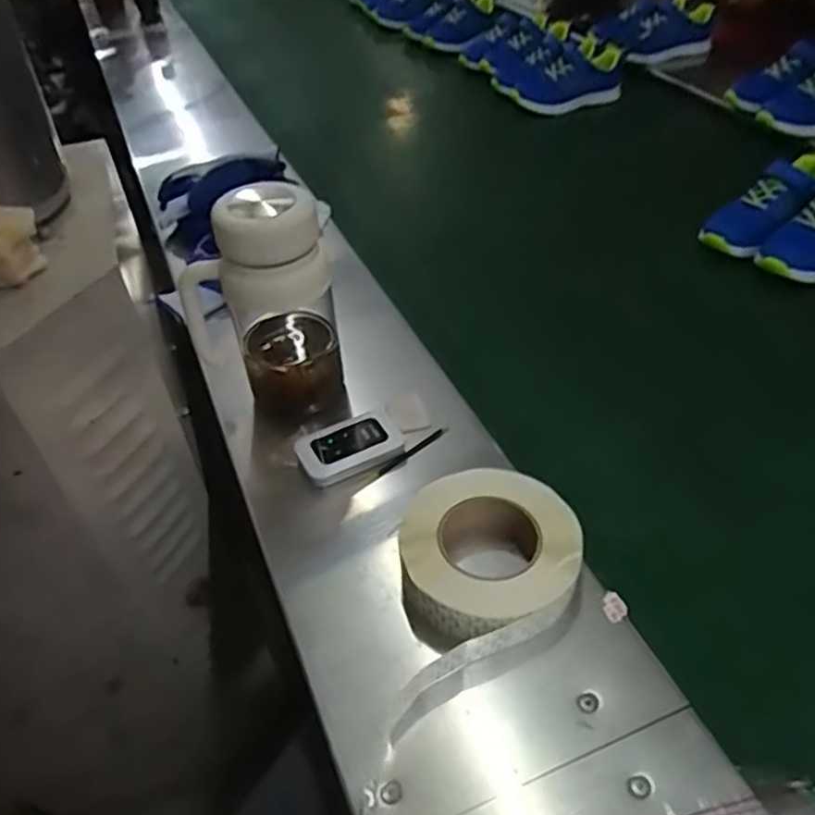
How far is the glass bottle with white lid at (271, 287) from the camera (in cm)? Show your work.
Edge pixels: (251, 183), (291, 426)
Real size ≈ 23.6 cm
Size in the image = √((291 - 251)² + (426 - 183)²) = 246 px
Focal length ≈ 670 px
Depth = focal length · real size / size in the image = 670 · 23.6 / 246 = 64.3 cm
